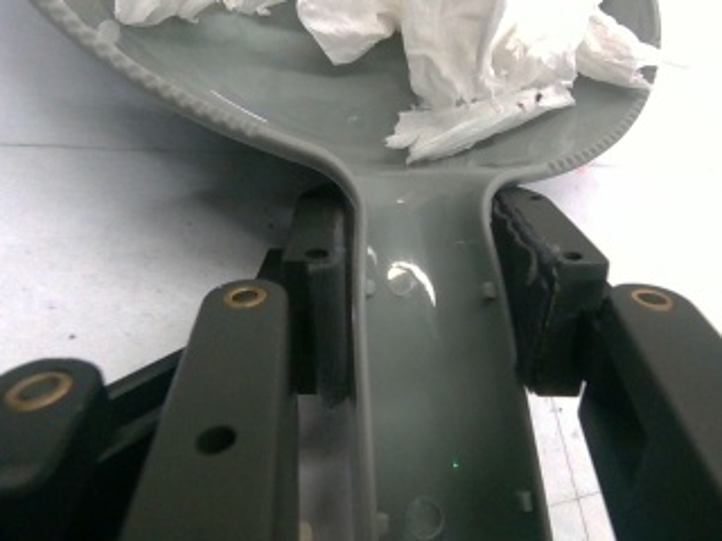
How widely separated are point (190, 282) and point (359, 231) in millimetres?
41

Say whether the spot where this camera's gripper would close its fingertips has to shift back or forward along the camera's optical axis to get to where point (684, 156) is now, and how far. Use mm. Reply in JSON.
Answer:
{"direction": "forward", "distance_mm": 58}

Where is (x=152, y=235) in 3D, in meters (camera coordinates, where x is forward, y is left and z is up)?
(0.107, 0.044, 0.007)

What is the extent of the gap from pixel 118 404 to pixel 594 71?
0.419 feet

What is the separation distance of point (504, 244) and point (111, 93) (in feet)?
0.311

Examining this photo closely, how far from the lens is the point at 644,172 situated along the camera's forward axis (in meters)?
0.156

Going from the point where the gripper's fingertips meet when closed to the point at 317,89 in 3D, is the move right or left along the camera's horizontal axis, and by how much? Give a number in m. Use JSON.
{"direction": "left", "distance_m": 0.021}

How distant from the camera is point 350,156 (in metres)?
0.112

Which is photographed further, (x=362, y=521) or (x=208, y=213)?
(x=208, y=213)

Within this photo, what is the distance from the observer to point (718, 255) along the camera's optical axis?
15.2 centimetres

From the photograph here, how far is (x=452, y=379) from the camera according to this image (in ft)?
0.262

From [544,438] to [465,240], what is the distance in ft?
0.191

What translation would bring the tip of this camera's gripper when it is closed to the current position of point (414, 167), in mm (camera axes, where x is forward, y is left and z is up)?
(6, -2, 19)

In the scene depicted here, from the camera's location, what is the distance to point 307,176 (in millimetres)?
115

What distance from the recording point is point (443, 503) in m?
0.071

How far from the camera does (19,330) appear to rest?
9.5 cm

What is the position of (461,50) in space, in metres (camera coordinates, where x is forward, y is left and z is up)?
(0.111, -0.023, 0.050)

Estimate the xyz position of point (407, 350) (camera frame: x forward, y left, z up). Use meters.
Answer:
(0.082, -0.008, -0.013)

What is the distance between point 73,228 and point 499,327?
0.286 feet

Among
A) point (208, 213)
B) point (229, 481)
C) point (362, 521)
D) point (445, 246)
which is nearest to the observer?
point (229, 481)

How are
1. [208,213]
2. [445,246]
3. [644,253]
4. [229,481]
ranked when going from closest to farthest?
[229,481] → [445,246] → [208,213] → [644,253]

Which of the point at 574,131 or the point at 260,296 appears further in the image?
the point at 574,131

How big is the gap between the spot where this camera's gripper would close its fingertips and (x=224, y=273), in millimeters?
41

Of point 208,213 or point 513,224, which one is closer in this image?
point 513,224

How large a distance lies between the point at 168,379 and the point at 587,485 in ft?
0.327

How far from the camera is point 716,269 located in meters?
0.150

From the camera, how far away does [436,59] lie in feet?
0.369
